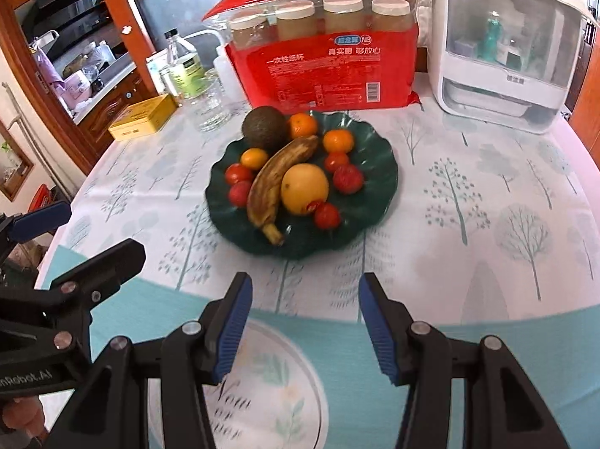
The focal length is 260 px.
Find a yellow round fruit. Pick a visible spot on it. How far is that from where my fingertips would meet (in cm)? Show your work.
Where the fingertips would meet: at (307, 281), depth ≈ 12.9 cm
Yellow round fruit: at (305, 184), depth ≈ 26.1 cm
Forward = object depth - fingertip depth = 26.1 - 12.9 = 13.2 cm
Right of the fingertips ≈ -0.1 cm
Down from the fingertips ≈ -6.3 cm
Distance = √(forward² + right² + down²) = √(13.2² + (-0.1)² + (-6.3)²) = 14.6 cm
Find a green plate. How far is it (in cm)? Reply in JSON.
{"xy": [361, 211], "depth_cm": 27.4}
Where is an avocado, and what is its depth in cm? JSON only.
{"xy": [265, 129], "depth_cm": 32.6}
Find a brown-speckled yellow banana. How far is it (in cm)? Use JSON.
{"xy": [265, 192], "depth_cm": 28.2}
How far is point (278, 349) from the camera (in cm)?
21.7
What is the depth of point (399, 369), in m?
0.062
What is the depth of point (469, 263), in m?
0.227
